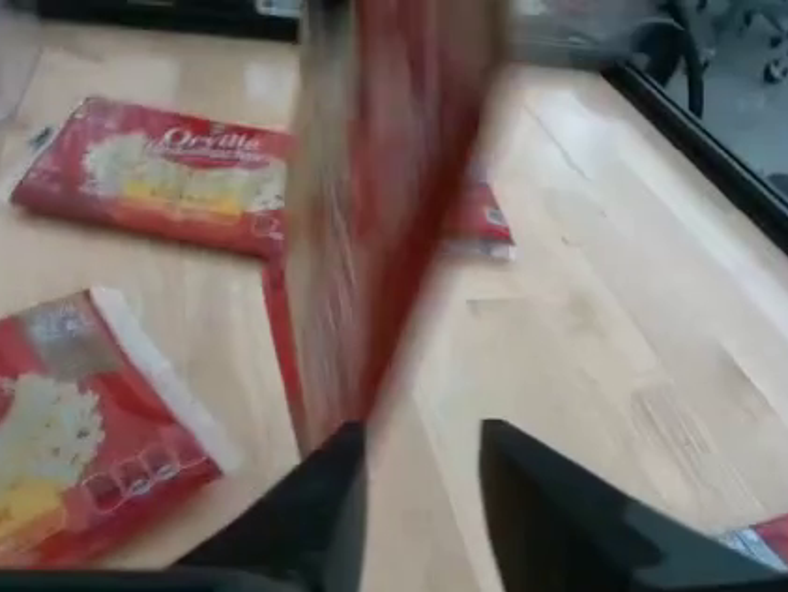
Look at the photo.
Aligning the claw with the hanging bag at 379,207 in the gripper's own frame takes 0.007 metres left and 0.038 metres up.
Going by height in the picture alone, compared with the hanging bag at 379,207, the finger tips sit lower.
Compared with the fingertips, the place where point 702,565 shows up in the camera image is lower.
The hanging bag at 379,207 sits 0.048 metres from the gripper's fingertips.
